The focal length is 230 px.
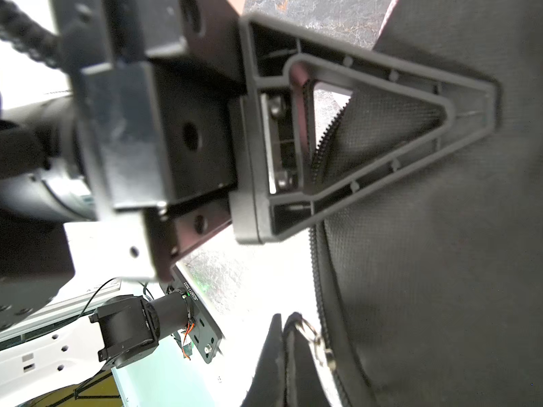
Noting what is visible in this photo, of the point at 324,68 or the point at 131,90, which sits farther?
the point at 324,68

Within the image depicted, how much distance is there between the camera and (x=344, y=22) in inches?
8.70

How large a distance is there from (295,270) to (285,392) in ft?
0.735

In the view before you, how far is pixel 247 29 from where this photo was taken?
66mm

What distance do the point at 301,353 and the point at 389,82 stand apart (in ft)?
0.291

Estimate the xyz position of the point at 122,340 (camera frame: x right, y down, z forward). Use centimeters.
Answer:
(-20.8, 17.9, 33.6)

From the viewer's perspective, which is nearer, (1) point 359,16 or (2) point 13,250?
(2) point 13,250

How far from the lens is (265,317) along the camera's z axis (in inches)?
12.81

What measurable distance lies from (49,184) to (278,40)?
9.8 cm

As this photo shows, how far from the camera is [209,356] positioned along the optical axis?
402 millimetres

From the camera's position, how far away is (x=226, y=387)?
15.58 inches

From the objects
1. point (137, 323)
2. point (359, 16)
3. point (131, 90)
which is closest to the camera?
point (131, 90)

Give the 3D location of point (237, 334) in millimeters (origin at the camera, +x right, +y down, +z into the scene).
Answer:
(-52, 193, 368)

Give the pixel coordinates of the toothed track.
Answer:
(316, 281)

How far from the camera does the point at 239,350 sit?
0.367 meters

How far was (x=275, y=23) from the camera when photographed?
67 mm

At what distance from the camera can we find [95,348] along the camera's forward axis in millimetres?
311

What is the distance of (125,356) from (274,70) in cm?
41.4
